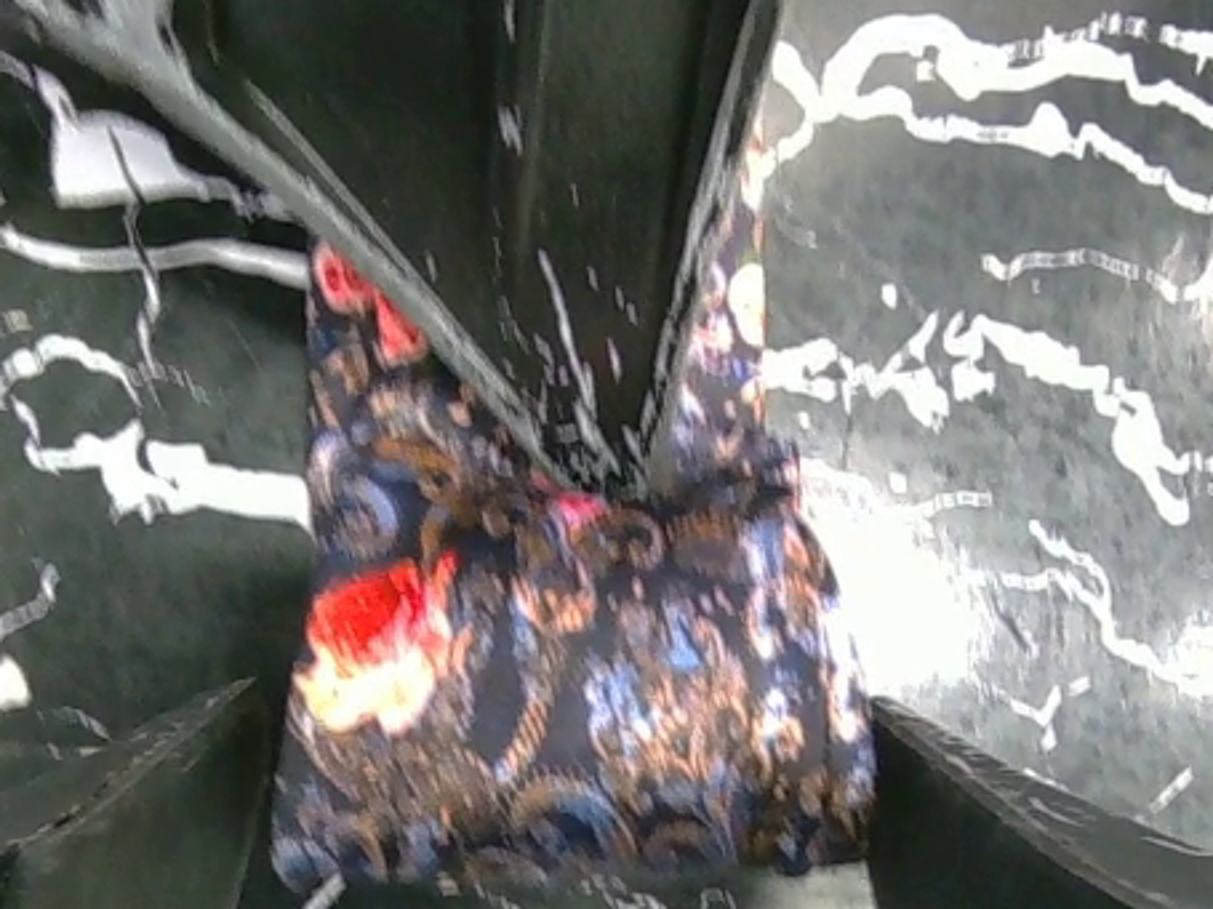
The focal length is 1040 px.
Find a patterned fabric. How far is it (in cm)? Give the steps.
Location: (555, 683)
Edge pixels: (318, 537), (801, 521)
Apparent size = sqrt((801 - 318)^2 + (537 - 521)^2) = 483 px
True size ≈ 5.9 cm
Distance = focal length * true size / apparent size = 1040 * 5.9 / 483 = 12.7 cm
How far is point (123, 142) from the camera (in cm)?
15.7
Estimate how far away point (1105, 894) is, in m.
0.082
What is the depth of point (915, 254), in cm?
17.6
